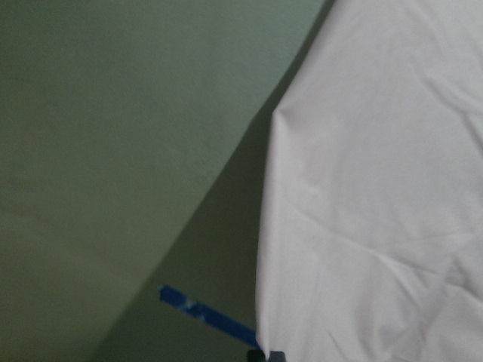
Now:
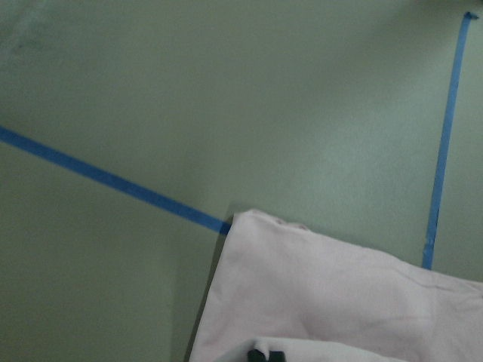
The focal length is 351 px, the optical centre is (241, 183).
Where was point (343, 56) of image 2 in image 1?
out of view
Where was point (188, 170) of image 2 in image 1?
out of view
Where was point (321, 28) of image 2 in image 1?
out of view
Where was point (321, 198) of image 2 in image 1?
out of view
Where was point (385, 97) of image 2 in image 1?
out of view
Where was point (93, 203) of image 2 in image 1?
out of view
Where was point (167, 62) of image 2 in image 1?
out of view
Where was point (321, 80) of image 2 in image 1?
out of view
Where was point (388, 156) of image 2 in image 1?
out of view
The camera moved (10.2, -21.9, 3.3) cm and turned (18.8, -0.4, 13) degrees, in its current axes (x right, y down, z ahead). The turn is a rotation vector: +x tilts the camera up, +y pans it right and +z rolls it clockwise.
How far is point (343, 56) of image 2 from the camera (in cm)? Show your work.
Same point in image 1: out of view, so can't triangulate
Estimated depth ~ 35.4 cm
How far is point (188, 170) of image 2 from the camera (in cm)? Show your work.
Same point in image 1: out of view, so can't triangulate
Estimated depth ~ 28.9 cm
